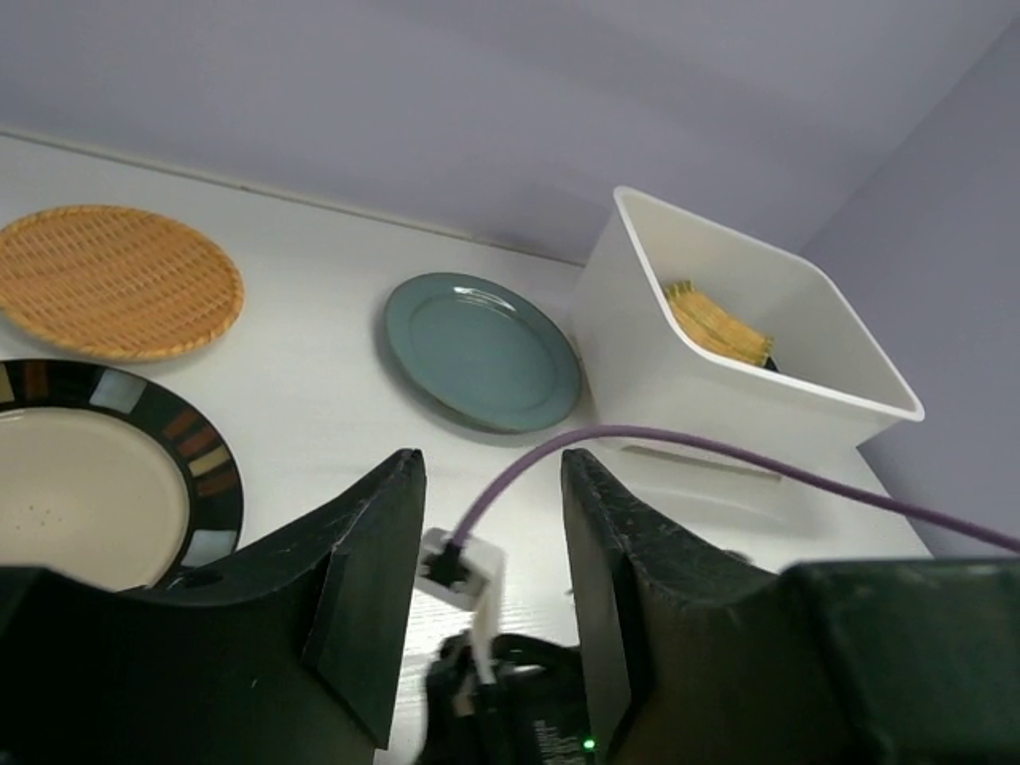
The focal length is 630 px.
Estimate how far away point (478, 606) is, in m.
0.31
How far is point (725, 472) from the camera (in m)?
0.71
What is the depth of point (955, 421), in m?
0.80
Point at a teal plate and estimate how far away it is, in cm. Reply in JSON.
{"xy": [469, 341], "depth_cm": 65.2}
